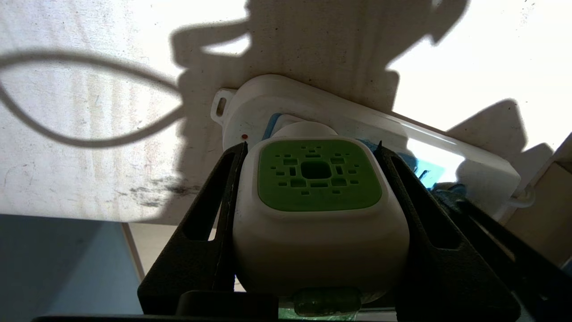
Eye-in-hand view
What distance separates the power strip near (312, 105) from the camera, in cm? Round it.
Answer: 13 centimeters
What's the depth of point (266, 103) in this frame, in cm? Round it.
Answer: 13 centimeters
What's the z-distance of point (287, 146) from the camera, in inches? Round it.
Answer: 4 inches
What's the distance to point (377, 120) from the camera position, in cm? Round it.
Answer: 14 centimeters
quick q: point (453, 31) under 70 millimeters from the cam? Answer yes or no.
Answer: No
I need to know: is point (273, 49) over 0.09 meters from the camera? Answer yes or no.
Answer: Yes
